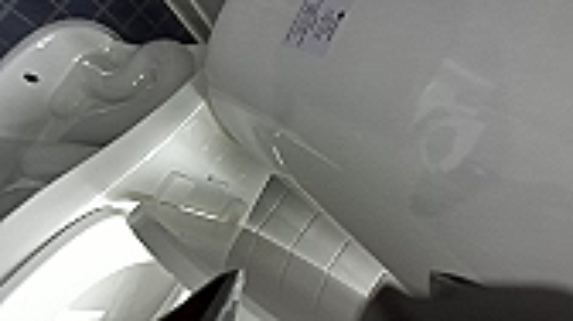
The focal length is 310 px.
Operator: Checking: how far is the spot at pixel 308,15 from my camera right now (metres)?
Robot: 0.231 metres
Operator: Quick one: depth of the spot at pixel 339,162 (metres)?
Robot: 0.236 metres
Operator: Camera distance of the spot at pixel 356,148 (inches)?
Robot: 8.7 inches
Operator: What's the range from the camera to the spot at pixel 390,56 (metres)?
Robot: 0.200 metres
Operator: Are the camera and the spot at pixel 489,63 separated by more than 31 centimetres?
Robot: no
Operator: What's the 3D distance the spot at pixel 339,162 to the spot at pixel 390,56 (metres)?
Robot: 0.082 metres
